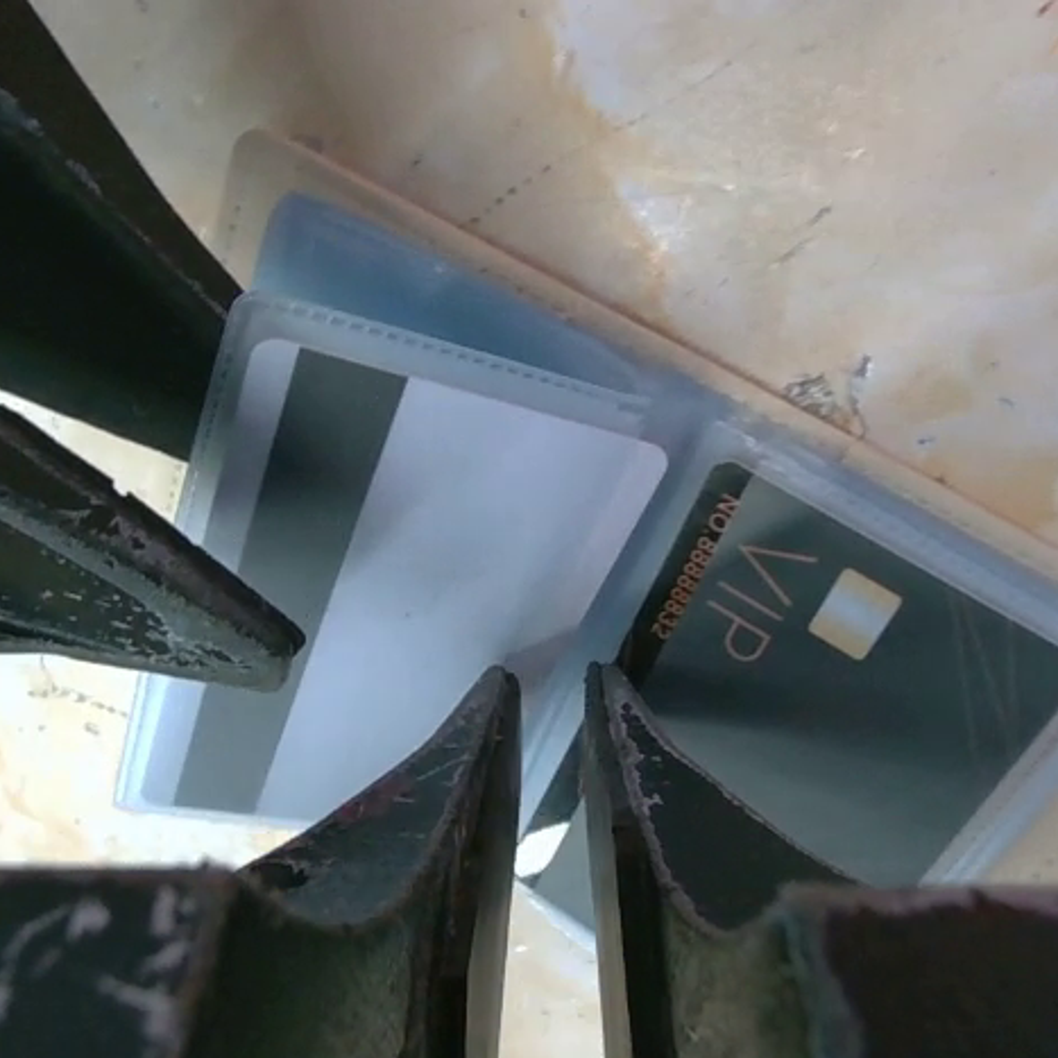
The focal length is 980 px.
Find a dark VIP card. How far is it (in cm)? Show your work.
Location: (864, 658)
Edge pixels: (653, 588), (998, 783)
Size in the image = √((998 − 653)² + (783 − 588)²) = 396 px
Actual size ≈ 5.3 cm
Depth = focal length × actual size / size in the image = 980 × 5.3 / 396 = 13.1 cm
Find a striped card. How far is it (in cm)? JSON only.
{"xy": [365, 544], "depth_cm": 12.9}
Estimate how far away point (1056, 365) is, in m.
0.123
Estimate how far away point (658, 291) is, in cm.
13.8
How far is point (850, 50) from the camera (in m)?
0.119
